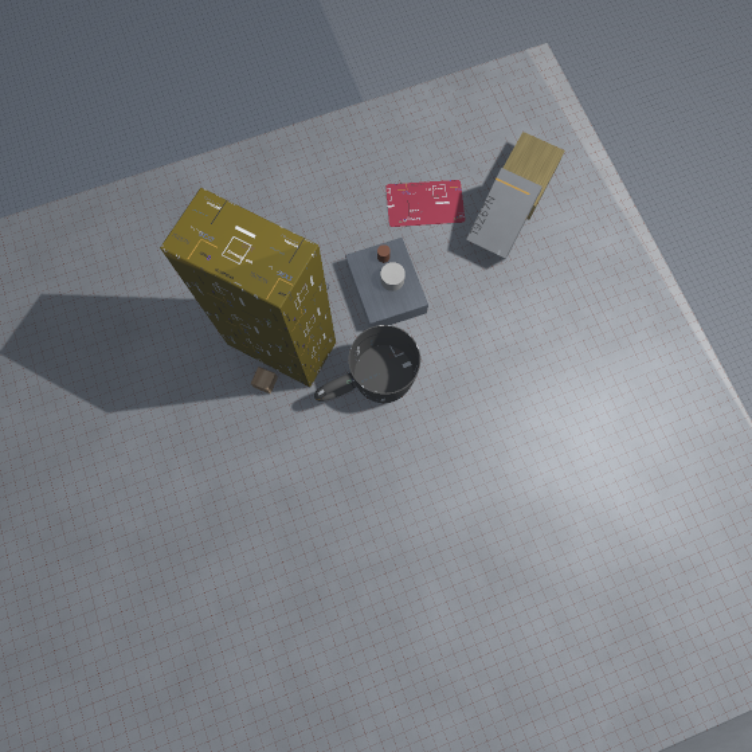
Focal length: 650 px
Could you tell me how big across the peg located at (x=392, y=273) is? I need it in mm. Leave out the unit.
25

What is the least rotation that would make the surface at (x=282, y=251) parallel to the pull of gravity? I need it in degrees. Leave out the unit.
90

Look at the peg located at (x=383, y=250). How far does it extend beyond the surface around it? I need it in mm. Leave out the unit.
16

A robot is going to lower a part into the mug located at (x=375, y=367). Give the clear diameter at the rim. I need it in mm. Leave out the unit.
68

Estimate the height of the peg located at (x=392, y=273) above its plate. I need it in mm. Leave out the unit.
16

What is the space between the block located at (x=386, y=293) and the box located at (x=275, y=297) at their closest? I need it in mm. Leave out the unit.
39

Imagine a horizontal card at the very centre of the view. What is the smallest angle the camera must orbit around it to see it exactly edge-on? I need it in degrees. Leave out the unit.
75

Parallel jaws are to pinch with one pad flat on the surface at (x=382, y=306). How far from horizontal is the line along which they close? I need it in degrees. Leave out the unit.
90

